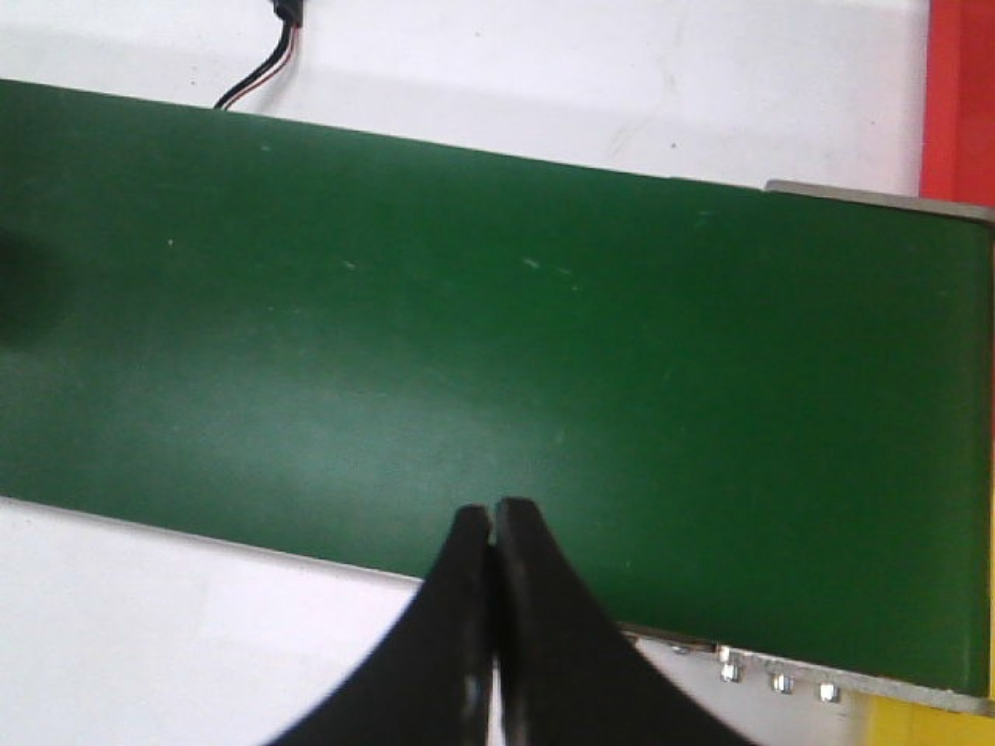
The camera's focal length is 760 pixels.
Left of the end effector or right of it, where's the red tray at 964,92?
right
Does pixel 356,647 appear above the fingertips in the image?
no
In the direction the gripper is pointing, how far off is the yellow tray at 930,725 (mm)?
113 mm
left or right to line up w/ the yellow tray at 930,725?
right
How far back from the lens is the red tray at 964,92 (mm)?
349 mm
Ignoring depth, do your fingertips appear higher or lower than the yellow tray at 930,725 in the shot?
higher
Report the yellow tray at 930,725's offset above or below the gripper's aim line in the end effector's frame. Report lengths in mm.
148 mm down
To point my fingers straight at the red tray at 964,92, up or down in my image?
up
